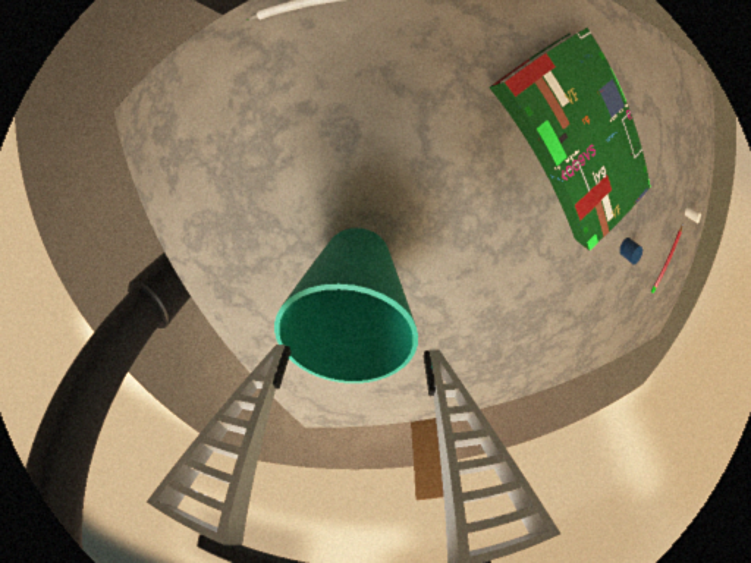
Query: What's the sideways correction so the jaws line up with the book?
(A) right by 6.9 inches
(B) left by 6.9 inches
Result: (A)
Query: How much reach is still needed along the approach axis to get level with the cap?
(A) 4.3 inches
(B) 2.4 inches
Result: (A)
Query: Please find the distance between the cup and the gripper's fingertips.
(A) 1.7 inches
(B) 8.1 inches
(C) 17.7 inches
(D) 3.7 inches
Result: (D)
Query: How far forward, along the gripper's axis, is the book from the tips of the jaws?
(A) 6.9 inches
(B) 4.0 inches
(C) 12.0 inches
Result: (B)
Query: How far must the end effector move forward until its tips are level with the spot at [566, 257]?
(A) 5.1 inches
(B) 7.6 inches
Result: (A)
